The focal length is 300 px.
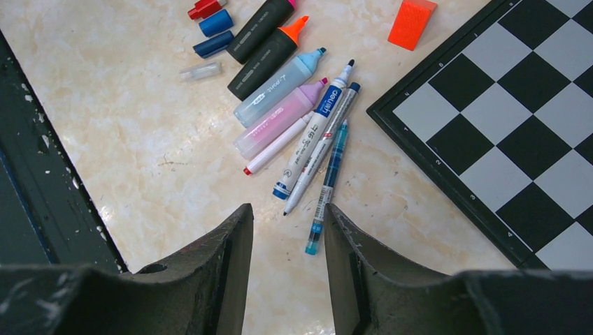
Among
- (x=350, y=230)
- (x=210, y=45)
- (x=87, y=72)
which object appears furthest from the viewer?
(x=87, y=72)

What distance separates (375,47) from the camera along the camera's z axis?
0.902ft

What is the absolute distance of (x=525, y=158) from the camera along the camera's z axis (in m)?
0.22

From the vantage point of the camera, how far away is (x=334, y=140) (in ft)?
0.87

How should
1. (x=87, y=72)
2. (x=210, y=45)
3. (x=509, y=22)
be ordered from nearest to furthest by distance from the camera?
(x=509, y=22) < (x=210, y=45) < (x=87, y=72)

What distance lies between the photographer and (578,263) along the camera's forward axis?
20.6cm

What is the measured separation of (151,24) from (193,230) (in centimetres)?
22.9

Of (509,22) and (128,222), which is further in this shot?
(128,222)

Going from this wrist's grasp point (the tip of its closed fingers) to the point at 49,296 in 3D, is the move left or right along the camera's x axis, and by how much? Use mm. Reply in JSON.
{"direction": "left", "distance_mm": 22}

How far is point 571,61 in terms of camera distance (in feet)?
0.73

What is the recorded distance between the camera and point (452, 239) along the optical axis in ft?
0.79

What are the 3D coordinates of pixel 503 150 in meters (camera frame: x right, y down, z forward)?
(0.154, -0.014, 0.224)

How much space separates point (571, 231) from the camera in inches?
8.22

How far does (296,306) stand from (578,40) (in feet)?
0.99

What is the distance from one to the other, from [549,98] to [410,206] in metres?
0.13

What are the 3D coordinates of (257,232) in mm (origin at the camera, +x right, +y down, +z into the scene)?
(-35, 57, 274)

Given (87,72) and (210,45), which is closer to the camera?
(210,45)

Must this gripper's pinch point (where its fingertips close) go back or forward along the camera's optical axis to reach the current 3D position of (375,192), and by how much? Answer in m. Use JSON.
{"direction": "forward", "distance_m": 0.109}

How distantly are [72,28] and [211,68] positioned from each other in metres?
0.20

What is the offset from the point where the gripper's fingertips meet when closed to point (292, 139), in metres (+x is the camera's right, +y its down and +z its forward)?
(0.000, -0.048, 0.129)

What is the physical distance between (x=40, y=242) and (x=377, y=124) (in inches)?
14.07

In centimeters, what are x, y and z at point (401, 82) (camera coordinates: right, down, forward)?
(8.5, -7.1, 24.5)

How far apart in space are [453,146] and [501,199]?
51mm

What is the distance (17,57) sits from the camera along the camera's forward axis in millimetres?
359

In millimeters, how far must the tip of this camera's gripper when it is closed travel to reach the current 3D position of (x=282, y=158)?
133

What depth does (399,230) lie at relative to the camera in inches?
9.86
